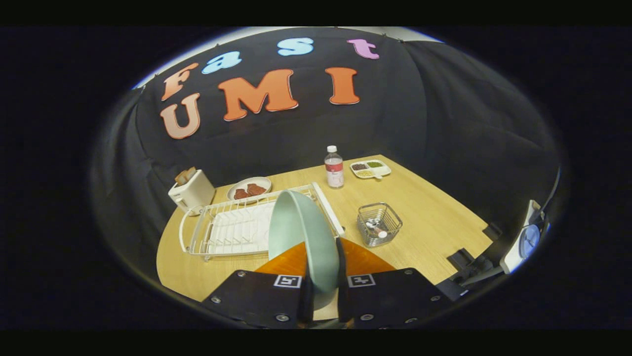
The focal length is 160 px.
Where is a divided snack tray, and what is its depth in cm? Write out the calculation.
Position in the image: (370, 169)
Opposite edges: (350, 168), (391, 169)
Size in the image = sqrt((391 - 350)^2 + (169 - 168)^2) = 41 px
True size: about 18.1 cm
Distance from the camera = focal length * true size / size in the image = 160 * 18.1 / 41 = 70.6 cm
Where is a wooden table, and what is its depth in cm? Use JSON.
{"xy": [434, 217], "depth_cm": 40.7}
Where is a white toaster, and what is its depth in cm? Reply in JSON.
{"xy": [191, 192], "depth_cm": 45.9}
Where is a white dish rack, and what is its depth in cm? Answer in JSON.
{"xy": [232, 227], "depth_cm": 45.8}
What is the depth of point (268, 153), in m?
0.788
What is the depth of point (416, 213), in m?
0.441
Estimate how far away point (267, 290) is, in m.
0.063
